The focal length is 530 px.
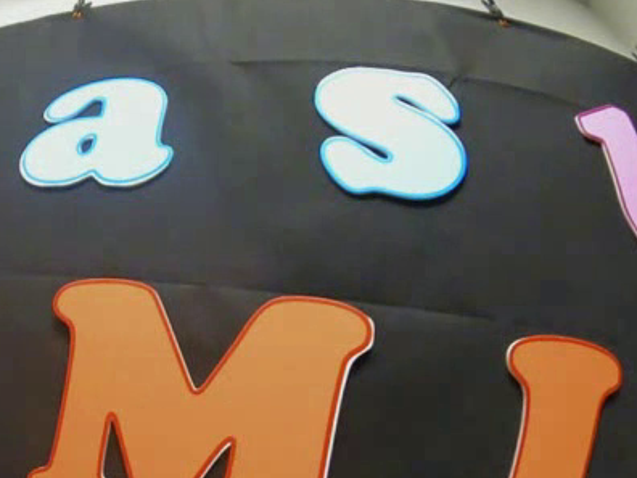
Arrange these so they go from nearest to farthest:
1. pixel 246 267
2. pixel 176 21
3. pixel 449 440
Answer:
pixel 449 440 → pixel 246 267 → pixel 176 21

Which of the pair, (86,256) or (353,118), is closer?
(86,256)

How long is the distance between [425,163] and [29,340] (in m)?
0.501

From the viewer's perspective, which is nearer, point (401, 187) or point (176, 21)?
point (401, 187)

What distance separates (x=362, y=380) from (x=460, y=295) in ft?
0.468

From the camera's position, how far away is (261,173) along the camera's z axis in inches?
22.83

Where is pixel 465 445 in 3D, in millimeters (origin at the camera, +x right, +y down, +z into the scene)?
(156, 194, 445)

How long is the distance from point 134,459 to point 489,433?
0.354 meters

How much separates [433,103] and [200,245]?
35.9 centimetres

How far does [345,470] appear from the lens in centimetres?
42.9

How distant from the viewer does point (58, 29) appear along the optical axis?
78.2cm

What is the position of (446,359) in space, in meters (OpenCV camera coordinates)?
(0.129, 0.115, 0.477)

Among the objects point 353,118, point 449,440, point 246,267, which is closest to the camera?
point 449,440

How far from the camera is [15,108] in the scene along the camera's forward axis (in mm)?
678

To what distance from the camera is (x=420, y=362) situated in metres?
0.474

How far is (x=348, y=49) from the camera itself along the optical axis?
0.674 meters

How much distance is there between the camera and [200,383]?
1.495 feet

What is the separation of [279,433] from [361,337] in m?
0.126

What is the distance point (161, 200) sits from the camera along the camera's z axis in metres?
0.566

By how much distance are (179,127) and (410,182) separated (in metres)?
0.284

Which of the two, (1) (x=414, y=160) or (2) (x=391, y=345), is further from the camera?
(1) (x=414, y=160)

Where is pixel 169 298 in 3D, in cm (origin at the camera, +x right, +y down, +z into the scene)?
(-15.0, 6.8, 49.8)

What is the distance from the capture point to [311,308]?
489 millimetres
